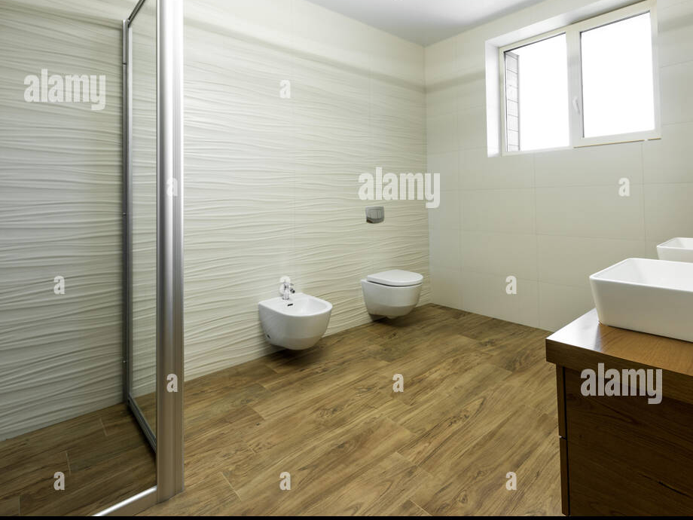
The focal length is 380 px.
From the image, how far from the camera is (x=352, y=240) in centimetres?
319

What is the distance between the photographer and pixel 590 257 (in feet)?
8.21

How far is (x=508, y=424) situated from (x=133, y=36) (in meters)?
2.45

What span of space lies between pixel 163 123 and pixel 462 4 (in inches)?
98.3

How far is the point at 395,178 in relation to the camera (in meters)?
3.46

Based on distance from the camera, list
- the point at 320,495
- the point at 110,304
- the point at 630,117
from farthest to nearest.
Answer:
the point at 630,117, the point at 110,304, the point at 320,495

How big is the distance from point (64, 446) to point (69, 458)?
6 centimetres

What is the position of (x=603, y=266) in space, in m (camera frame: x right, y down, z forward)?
(1.82, 0.05, 2.45)

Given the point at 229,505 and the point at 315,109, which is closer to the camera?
the point at 229,505

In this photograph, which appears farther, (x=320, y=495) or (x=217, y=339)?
(x=217, y=339)

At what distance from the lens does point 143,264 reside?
1659 mm

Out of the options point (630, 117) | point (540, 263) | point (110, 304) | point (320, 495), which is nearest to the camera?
point (320, 495)

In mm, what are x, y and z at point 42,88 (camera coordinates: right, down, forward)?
(-1132, -662, 1557)

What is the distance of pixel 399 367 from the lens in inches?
98.7

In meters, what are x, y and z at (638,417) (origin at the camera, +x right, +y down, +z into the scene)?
(0.61, 0.33, 0.75)

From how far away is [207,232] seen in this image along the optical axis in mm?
2514

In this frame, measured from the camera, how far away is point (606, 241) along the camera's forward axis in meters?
2.41

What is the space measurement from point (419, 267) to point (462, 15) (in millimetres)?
2271

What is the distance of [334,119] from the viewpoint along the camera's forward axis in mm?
2991

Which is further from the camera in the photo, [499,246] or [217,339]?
[499,246]

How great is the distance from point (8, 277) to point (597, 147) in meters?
3.20

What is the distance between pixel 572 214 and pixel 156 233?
260cm
